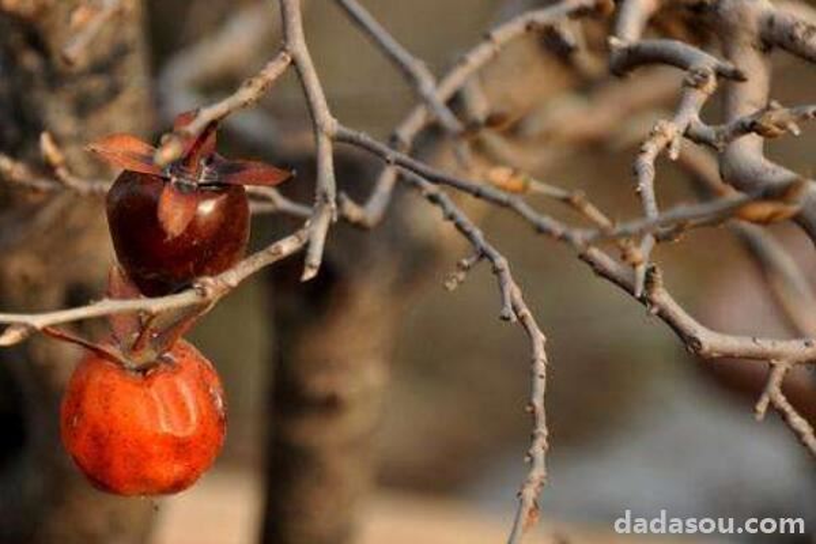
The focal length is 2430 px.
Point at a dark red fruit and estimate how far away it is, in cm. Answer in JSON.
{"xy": [178, 210], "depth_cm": 34.2}
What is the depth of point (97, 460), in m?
0.35
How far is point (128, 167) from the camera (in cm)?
34.2
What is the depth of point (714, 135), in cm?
36.2
